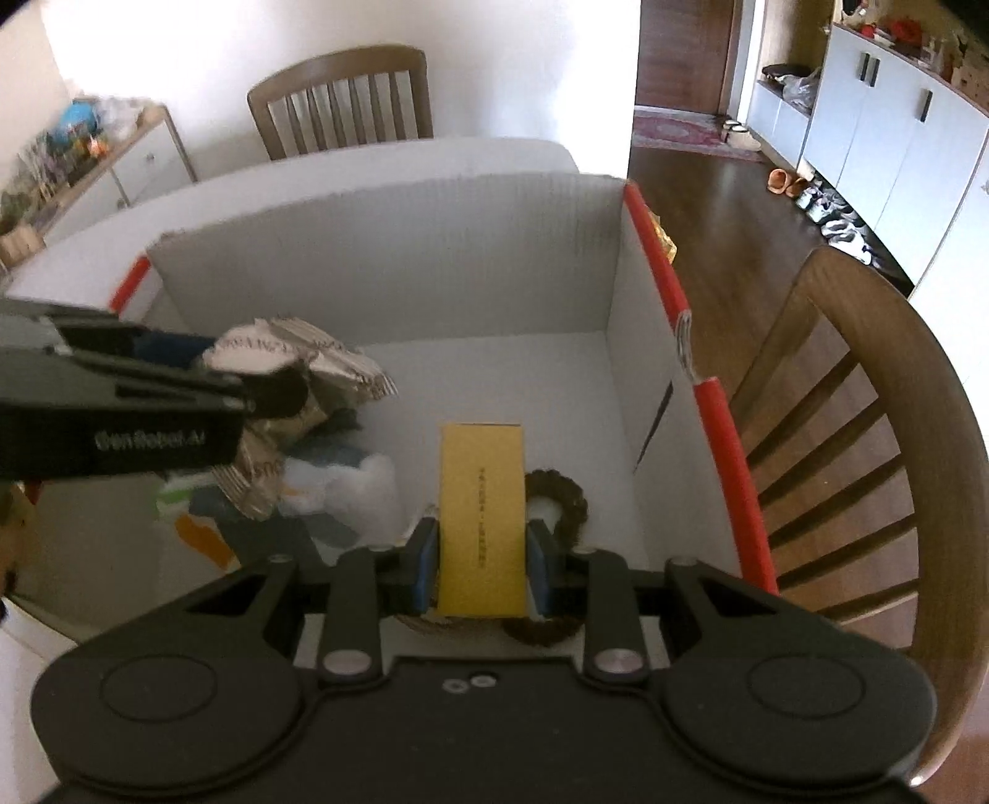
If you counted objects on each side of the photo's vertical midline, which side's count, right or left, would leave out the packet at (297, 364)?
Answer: Right.
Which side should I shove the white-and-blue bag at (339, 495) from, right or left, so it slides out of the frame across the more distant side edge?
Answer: Left.
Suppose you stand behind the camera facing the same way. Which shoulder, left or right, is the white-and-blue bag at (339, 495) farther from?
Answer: Right.
